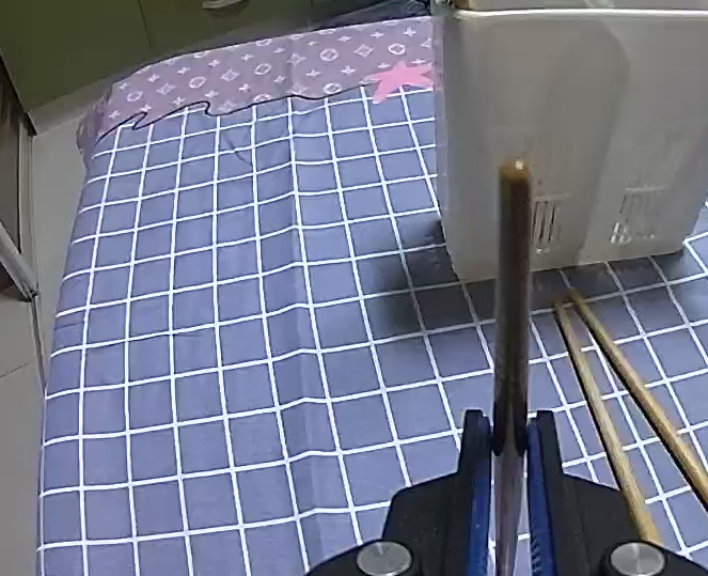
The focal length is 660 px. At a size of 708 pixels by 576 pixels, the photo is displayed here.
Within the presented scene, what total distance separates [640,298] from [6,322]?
1.361m

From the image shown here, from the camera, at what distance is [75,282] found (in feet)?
1.224

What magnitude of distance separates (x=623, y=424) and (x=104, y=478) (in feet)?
0.813

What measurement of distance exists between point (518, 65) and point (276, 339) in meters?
0.179

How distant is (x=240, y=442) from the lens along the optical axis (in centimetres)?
29.9

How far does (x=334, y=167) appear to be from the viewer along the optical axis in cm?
40.6

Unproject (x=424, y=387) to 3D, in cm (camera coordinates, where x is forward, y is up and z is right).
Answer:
(30.6, -4.7, 3.2)

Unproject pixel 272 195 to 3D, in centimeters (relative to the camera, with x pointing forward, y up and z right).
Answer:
(39.6, 5.6, -5.0)

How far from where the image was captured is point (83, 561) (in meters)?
0.269

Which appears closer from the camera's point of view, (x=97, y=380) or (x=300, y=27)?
(x=97, y=380)

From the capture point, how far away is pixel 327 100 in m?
0.449

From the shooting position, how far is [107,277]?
0.372 m

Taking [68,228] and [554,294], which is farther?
[68,228]

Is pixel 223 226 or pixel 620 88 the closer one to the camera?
pixel 620 88

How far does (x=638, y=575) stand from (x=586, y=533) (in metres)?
0.013

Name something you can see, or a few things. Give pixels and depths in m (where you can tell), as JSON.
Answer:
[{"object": "dark chopstick", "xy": [514, 321]}, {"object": "white utensil holder", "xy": [596, 107], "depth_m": 0.246}, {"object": "table", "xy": [254, 342], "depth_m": 0.333}]

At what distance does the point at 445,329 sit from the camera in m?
0.324

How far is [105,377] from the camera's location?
13.00 inches
